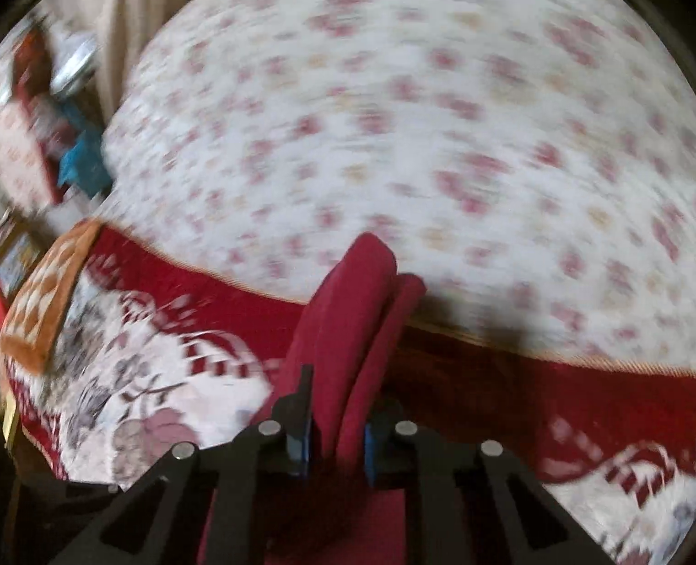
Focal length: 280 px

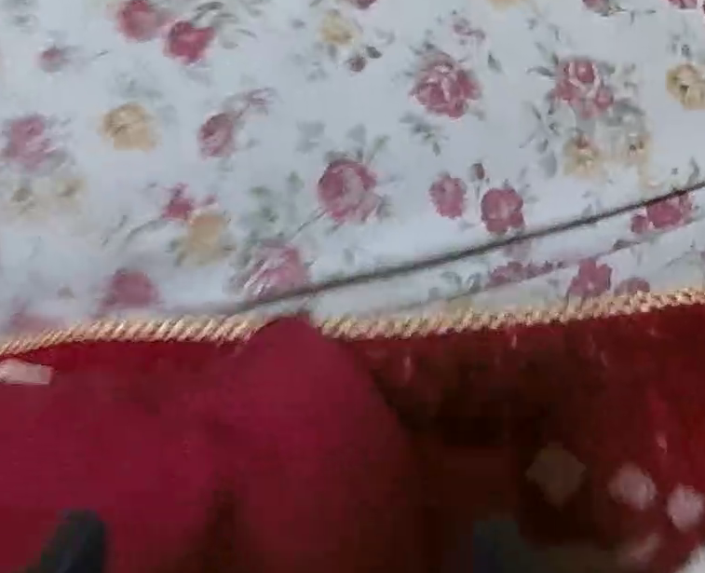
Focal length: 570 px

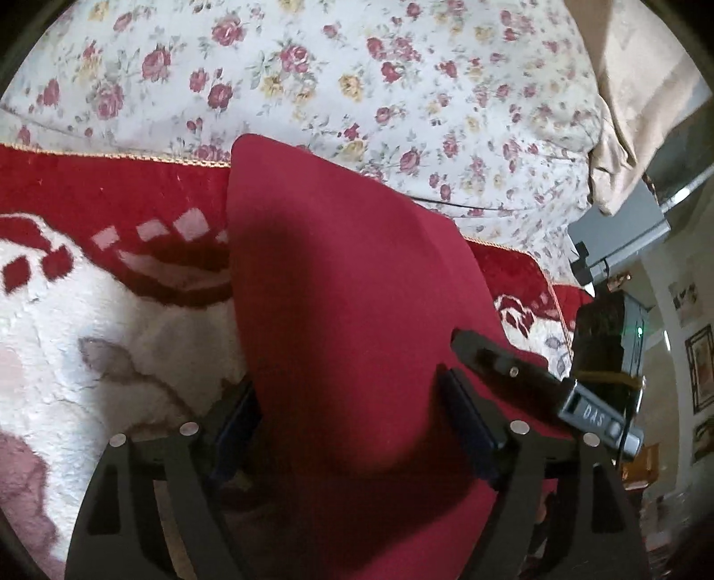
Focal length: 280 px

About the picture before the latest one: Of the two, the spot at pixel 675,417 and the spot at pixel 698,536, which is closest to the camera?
The spot at pixel 698,536
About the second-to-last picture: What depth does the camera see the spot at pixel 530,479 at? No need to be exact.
20 cm
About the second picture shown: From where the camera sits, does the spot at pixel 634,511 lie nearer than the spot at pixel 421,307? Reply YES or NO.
YES
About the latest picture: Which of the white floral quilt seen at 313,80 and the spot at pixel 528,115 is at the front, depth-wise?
The white floral quilt seen at 313,80
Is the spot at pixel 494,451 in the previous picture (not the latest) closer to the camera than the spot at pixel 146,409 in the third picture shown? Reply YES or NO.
NO
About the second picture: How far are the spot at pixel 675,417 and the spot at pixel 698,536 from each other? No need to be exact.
6 cm
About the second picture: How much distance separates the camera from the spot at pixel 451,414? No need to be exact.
23 cm
